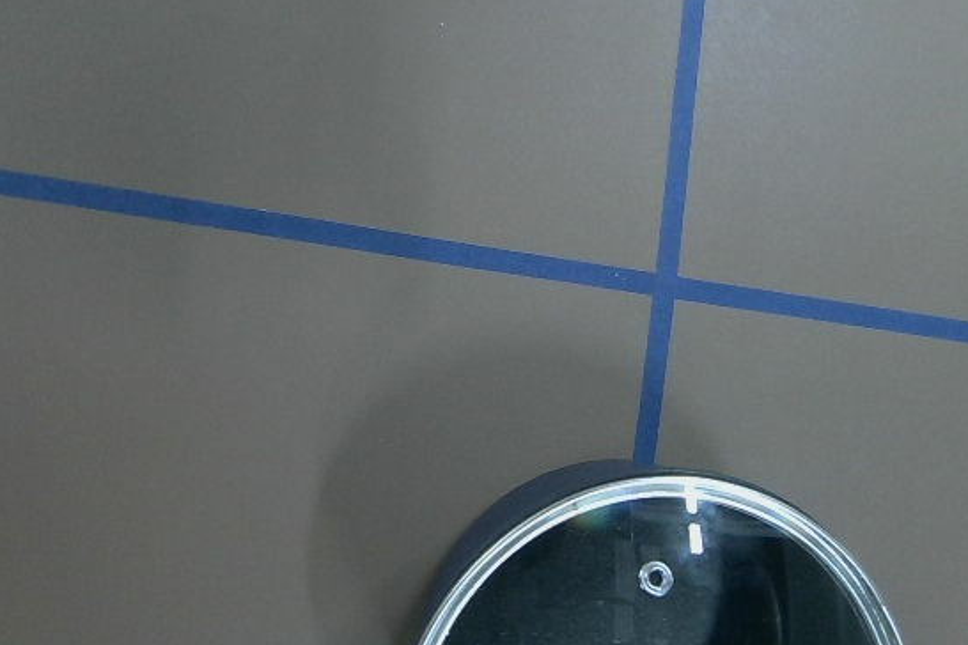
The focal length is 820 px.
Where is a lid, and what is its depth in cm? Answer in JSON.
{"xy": [656, 608], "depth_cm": 34.8}
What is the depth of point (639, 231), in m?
0.364
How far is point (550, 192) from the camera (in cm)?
35.9
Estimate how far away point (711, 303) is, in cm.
36.8
